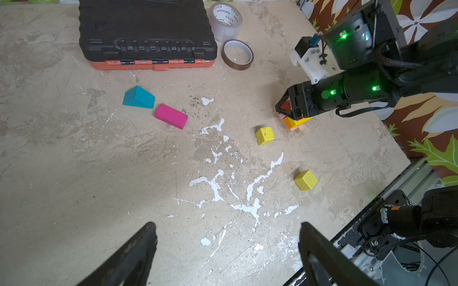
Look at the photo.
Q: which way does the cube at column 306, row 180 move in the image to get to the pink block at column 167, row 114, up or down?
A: Up
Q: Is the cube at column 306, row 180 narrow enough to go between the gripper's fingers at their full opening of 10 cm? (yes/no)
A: Yes
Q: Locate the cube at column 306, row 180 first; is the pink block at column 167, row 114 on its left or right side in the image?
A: Left
